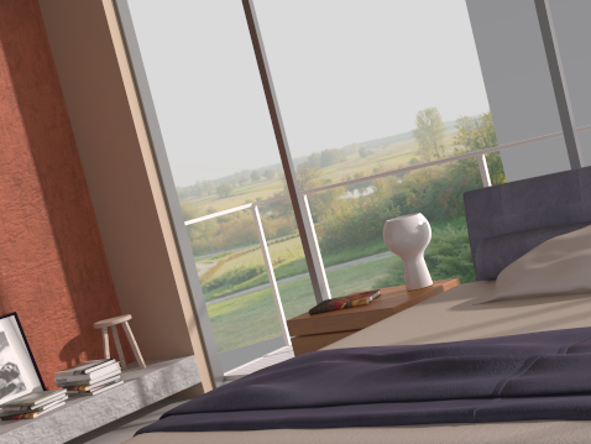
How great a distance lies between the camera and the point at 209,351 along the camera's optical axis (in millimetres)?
6848

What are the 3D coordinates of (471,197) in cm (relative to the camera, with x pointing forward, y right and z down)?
(498, 79, -11)

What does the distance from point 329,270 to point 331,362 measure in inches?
815

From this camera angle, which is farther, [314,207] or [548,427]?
[314,207]

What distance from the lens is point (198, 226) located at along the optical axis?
23.7m

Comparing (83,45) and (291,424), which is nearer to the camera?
(291,424)

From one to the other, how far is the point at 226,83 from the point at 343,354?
67.1 feet

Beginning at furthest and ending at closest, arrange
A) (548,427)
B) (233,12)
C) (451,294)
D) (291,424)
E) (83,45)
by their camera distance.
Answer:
1. (233,12)
2. (83,45)
3. (451,294)
4. (291,424)
5. (548,427)

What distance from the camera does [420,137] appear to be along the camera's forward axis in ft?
80.8

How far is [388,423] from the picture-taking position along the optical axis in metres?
2.77

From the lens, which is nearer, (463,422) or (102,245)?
(463,422)

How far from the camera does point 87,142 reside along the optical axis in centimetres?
701

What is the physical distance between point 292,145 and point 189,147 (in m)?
2.25

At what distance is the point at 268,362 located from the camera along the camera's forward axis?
6.99 m

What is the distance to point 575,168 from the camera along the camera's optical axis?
4685mm

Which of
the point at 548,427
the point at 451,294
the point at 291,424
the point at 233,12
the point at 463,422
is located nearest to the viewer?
the point at 548,427

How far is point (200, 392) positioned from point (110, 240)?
1151mm

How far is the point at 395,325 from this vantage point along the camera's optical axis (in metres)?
4.24

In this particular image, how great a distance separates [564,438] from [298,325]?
2828mm

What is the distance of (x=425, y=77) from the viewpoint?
80.9ft

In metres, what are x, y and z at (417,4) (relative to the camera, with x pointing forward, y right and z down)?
(24.60, 2.67, -4.78)

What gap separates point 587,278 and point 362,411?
4.38ft

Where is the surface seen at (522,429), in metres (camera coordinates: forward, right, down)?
(2.46, 0.51, 0.47)
